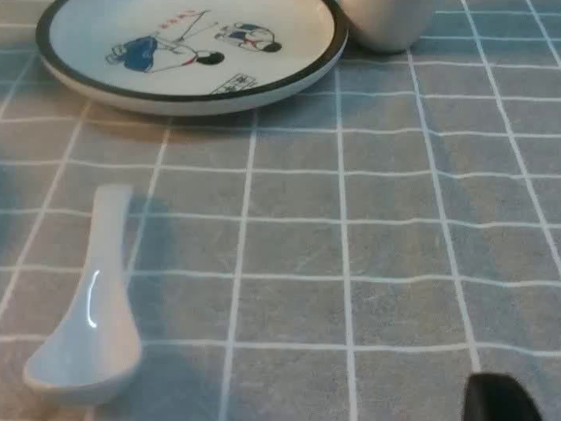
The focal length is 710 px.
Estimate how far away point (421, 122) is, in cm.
42.1
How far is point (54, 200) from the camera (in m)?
0.357
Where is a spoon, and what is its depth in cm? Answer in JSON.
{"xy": [81, 366], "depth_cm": 26.2}
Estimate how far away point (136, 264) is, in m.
0.326
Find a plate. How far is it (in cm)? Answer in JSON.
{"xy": [176, 38], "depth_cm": 47.1}
